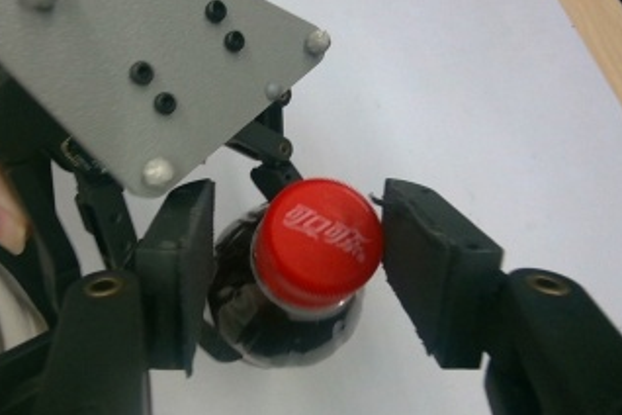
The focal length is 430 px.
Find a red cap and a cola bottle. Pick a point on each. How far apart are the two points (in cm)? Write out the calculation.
Red cap: at (319, 241), depth ≈ 9.2 cm
Cola bottle: at (296, 251), depth ≈ 9.1 cm
Gap across the image ≈ 0.6 cm
Depth gap = 9.2 - 9.1 = 0.1 cm
Distance = √(gap across the image² + depth gap²) = √(0.6² + 0.1²) = 0.6 cm
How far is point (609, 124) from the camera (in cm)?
37.4
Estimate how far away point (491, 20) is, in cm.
40.4
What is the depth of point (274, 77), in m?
0.081
